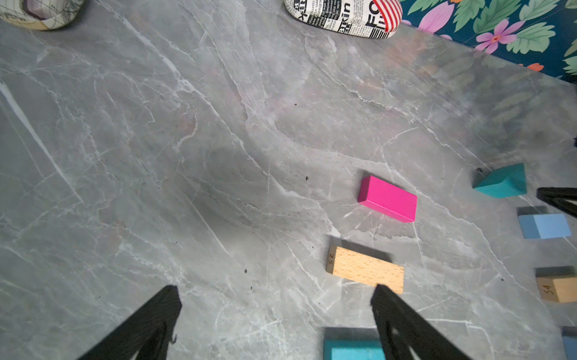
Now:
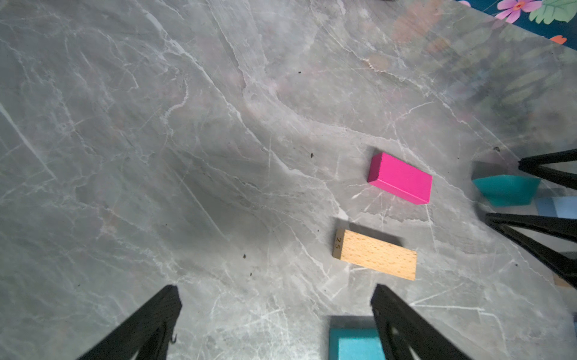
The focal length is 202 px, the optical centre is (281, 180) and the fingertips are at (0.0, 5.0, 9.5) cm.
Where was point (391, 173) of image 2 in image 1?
[379, 194]
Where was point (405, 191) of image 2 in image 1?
[391, 210]
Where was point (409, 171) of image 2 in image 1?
[395, 192]
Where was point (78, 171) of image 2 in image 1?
[101, 195]
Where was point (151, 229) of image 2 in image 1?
[163, 247]
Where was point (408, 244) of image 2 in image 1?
[397, 259]
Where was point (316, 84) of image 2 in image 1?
[311, 114]
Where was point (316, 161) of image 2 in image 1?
[311, 184]
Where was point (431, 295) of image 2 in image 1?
[420, 308]
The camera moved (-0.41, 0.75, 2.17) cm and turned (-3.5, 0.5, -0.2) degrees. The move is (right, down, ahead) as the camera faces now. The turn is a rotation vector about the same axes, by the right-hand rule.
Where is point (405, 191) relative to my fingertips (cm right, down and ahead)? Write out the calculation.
Match in image 1: (391, 210)
Lens distortion: small
Without the rotation = (391, 210) rotated by (3.5, -0.5, 0.2) degrees = (388, 198)
Disparity in x = 388 - 405 = -17 px
Pixels from centre = 388 - 281 = 107 px
Depth = (focal length × move right - pixels from centre × move ahead) / disparity = (202 × (-0.41) - 107 × 2.17) / (-17) = (-82.82 - 232.19) / (-17) = -315.01 / (-17) = 18.5 cm
Right of the camera = (x - centre x) × depth / focal length = (405 - 281) × 18.5 / 202 = 11.4 cm
Down from the camera = (y - centre y) × depth / focal length = (191 - 180) × 18.5 / 202 = 1.0 cm
From the fingertips = (right, down, depth) - fingertips = (11.4, 1.0, 18.5) - (0.0, 5.0, 9.5) = (11.4, -4.0, 9.0) cm
If I closed now, would that point be between the fingertips? no
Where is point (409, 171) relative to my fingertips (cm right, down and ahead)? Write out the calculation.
Match in image 1: (395, 192)
Lens distortion: small
Without the rotation = (395, 192) rotated by (3.5, -0.5, 0.2) degrees = (392, 180)
Disparity in x = 392 - 409 = -17 px
Pixels from centre = 392 - 281 = 111 px
Depth = (focal length × move right - pixels from centre × move ahead) / disparity = (202 × (-0.41) - 111 × 2.17) / (-17) = (-82.82 - 240.87) / (-17) = -323.69 / (-17) = 19.0 cm
Right of the camera = (x - centre x) × depth / focal length = (409 - 281) × 19.0 / 202 = 12.0 cm
Down from the camera = (y - centre y) × depth / focal length = (171 - 180) × 19.0 / 202 = -0.8 cm
From the fingertips = (right, down, depth) - fingertips = (12.0, -0.8, 19.0) - (0.0, 5.0, 9.5) = (12.0, -5.8, 9.5) cm
If I closed now, would that point be between the fingertips? no
